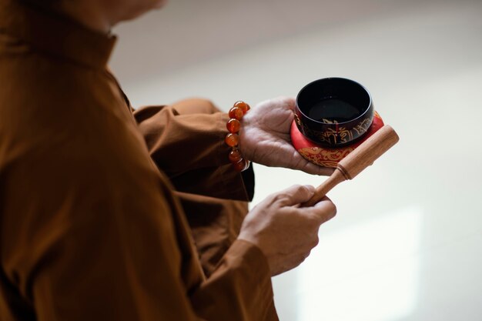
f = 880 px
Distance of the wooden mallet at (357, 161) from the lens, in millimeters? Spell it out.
Nine hundred two millimetres.
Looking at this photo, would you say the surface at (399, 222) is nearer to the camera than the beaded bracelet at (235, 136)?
No.
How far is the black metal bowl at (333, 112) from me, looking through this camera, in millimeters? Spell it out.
Nine hundred eighty-eight millimetres.
